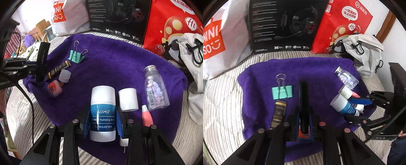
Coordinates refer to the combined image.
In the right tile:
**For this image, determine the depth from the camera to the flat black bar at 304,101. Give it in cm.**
Around 10.4 centimeters.

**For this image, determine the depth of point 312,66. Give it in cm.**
Around 22.7 centimeters.

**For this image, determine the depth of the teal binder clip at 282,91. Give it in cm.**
Around 16.4 centimeters.

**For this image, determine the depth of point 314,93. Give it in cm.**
Around 19.5 centimeters.

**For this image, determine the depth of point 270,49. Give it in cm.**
Around 24.0 centimeters.

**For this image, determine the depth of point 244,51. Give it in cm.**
Around 18.7 centimeters.

